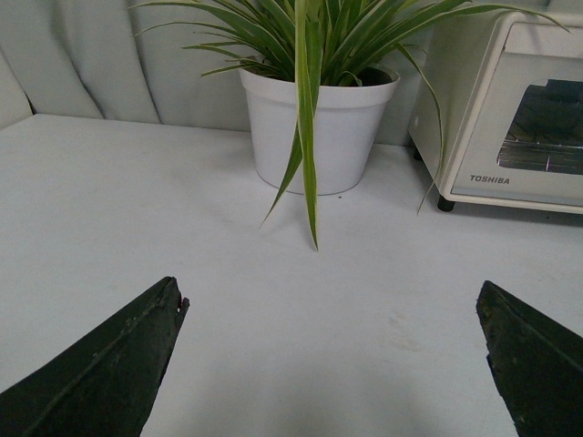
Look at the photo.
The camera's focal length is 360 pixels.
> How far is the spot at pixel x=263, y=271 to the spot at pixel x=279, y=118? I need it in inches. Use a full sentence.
As the crow flies, the spot at pixel x=263, y=271 to the spot at pixel x=279, y=118 is 6.4 inches.
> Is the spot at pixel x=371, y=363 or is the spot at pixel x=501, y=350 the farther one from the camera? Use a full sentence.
Of the spot at pixel x=371, y=363 and the spot at pixel x=501, y=350, the more remote from the camera is the spot at pixel x=371, y=363.
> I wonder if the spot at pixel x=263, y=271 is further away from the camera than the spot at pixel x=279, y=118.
Nope.
